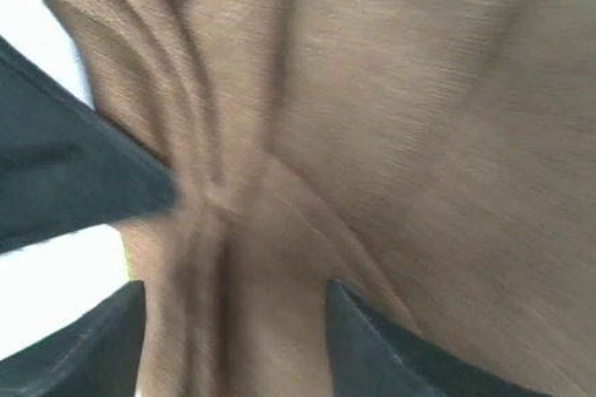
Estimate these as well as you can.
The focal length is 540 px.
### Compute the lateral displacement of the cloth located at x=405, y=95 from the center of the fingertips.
From here, 0.044m right.

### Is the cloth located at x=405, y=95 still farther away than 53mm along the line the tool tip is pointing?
No

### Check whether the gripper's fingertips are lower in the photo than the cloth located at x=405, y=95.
Yes.

